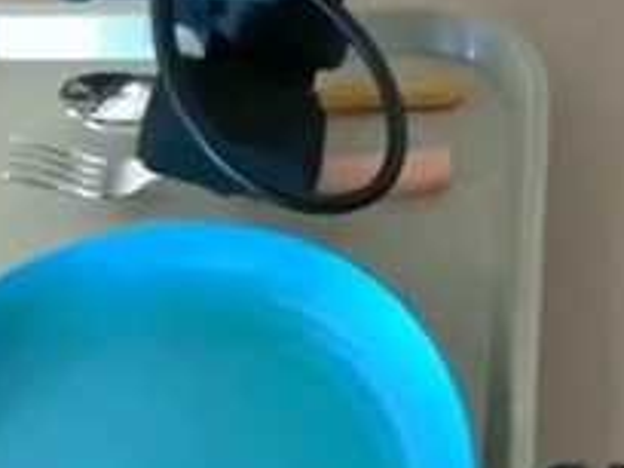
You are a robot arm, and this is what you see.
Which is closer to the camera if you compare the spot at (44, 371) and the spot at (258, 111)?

spot at (258, 111)

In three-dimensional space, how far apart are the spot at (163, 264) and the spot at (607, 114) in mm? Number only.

220

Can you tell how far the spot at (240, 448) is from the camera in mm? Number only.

399

